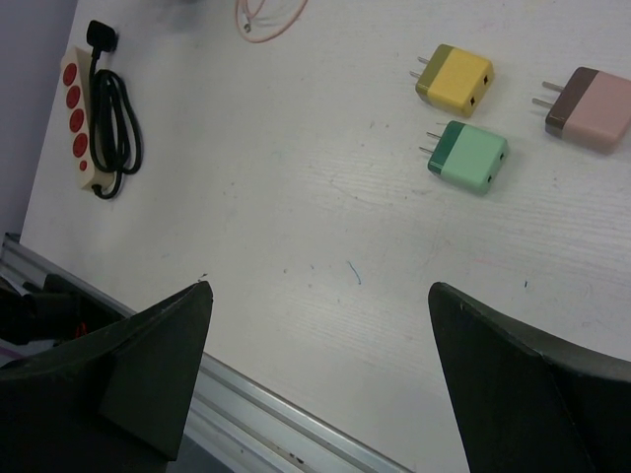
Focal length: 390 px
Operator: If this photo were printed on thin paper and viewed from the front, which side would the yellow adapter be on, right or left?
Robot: right
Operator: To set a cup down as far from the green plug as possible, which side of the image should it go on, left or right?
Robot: left
